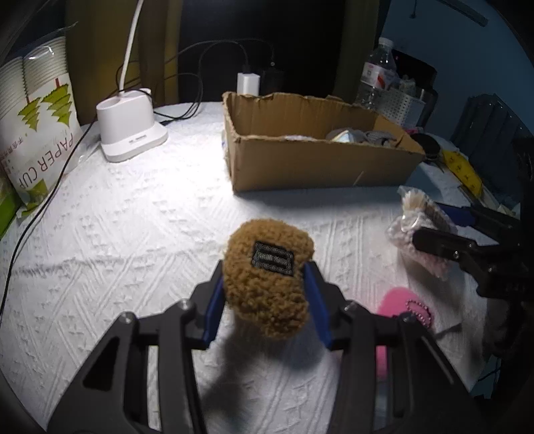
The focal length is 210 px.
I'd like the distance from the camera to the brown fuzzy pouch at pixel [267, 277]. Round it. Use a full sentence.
From the lens, the brown fuzzy pouch at pixel [267, 277] is about 10 cm away.
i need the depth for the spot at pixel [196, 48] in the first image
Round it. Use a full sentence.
The picture puts the spot at pixel [196, 48] in the first image at a depth of 49 cm.
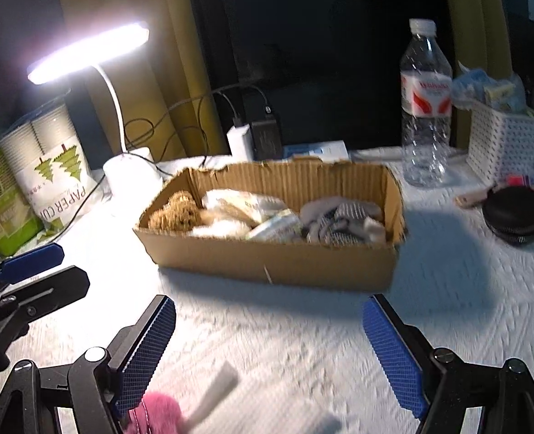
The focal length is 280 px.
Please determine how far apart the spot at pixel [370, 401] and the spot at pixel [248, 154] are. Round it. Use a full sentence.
Measured point to point, the spot at pixel [370, 401] and the spot at pixel [248, 154] are 35 cm apart.
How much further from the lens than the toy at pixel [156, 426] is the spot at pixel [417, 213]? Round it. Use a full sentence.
The depth of the spot at pixel [417, 213] exceeds that of the toy at pixel [156, 426] by 17 cm.
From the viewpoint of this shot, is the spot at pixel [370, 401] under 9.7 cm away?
No
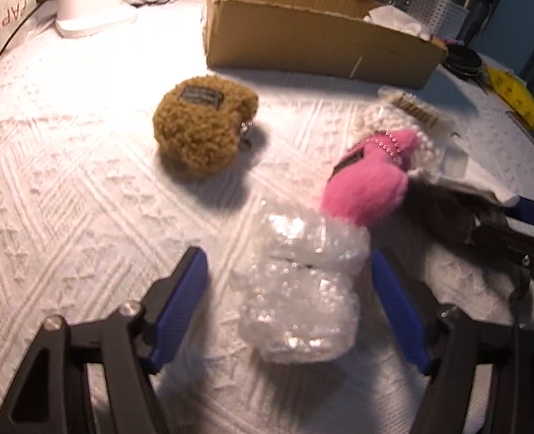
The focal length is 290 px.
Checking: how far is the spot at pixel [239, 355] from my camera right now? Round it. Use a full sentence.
Seen from the camera, the spot at pixel [239, 355] lies at a depth of 11 cm.
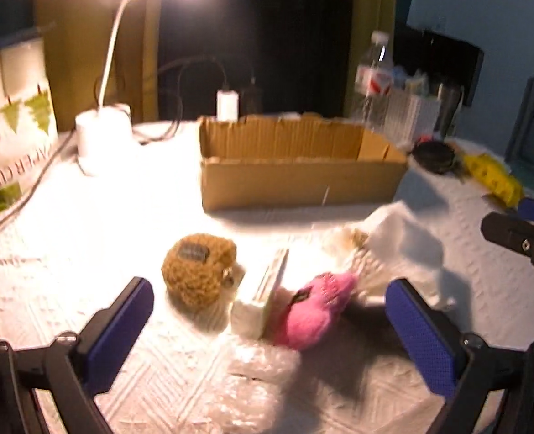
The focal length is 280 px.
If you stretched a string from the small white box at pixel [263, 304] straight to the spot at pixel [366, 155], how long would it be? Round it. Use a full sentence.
distance from the small white box at pixel [263, 304] to the spot at pixel [366, 155] is roughly 34 cm
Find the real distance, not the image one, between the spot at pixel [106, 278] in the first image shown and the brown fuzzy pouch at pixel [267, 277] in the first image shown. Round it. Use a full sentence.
The vector from the spot at pixel [106, 278] in the first image shown to the brown fuzzy pouch at pixel [267, 277] in the first image shown has a length of 13 cm.
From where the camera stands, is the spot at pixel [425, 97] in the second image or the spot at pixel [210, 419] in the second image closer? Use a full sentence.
Looking at the spot at pixel [425, 97] in the second image and the spot at pixel [210, 419] in the second image, the camera sits closer to the spot at pixel [210, 419] in the second image.
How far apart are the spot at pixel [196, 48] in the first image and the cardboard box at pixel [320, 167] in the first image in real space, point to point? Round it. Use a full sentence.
Taking depth into account, the spot at pixel [196, 48] in the first image and the cardboard box at pixel [320, 167] in the first image are 66 cm apart.
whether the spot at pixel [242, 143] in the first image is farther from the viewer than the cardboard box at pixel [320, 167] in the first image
No
